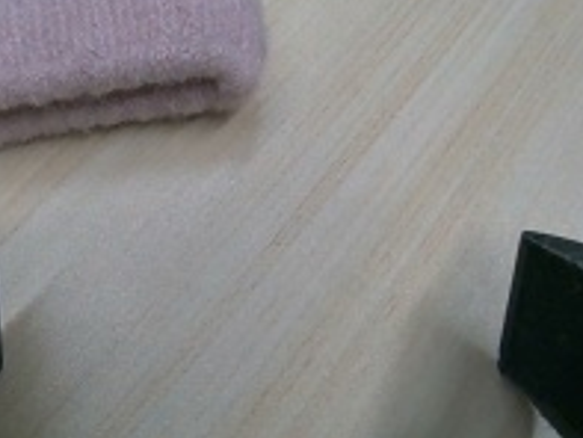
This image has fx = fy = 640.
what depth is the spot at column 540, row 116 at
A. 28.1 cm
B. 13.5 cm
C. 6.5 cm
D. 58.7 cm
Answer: B
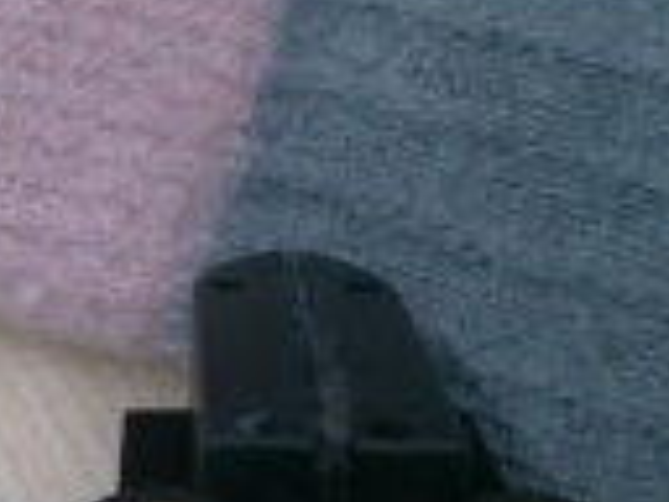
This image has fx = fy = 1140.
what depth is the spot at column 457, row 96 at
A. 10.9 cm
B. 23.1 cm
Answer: A
